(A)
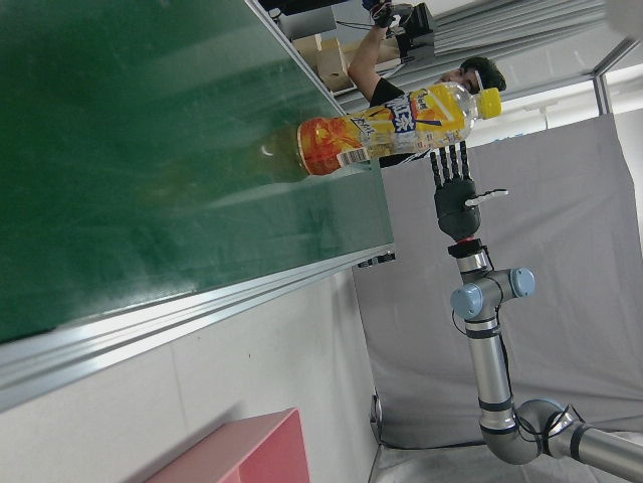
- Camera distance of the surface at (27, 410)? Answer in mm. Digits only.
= 360
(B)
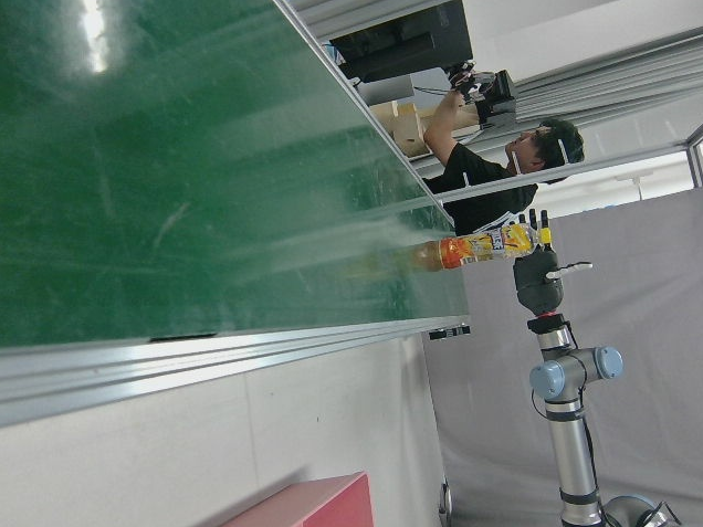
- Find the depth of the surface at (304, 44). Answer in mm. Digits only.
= 426
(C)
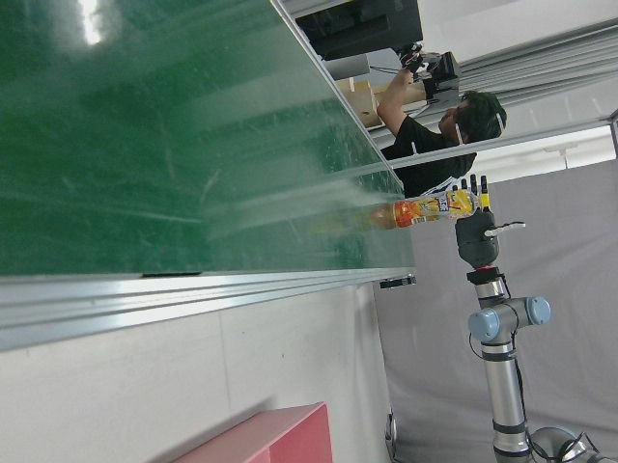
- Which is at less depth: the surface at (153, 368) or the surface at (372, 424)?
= surface at (153, 368)
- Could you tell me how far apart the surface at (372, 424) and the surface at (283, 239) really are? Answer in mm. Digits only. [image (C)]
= 1187
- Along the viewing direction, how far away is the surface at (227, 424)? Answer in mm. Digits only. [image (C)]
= 595
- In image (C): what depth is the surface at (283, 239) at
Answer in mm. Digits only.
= 329
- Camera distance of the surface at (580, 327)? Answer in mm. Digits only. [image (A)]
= 1474
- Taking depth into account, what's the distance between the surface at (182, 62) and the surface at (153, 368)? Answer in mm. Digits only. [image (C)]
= 355
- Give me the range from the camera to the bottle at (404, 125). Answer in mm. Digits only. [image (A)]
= 518
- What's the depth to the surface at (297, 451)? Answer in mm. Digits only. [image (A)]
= 629
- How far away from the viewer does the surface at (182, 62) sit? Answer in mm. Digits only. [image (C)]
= 228
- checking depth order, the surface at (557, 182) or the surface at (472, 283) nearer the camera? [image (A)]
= surface at (472, 283)
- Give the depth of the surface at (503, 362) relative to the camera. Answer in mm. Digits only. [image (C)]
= 1097
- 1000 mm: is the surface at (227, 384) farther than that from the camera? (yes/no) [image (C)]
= no
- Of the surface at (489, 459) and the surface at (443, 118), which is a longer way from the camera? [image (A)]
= surface at (489, 459)
